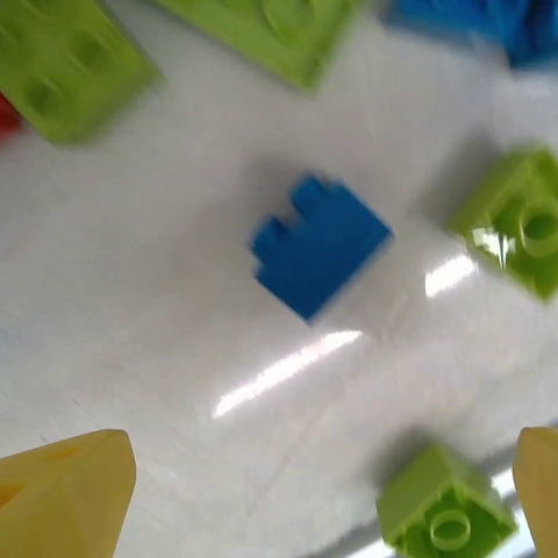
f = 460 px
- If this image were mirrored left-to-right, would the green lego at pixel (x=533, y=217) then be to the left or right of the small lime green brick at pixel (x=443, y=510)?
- Left.
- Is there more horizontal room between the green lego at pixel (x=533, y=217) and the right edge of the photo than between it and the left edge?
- No.
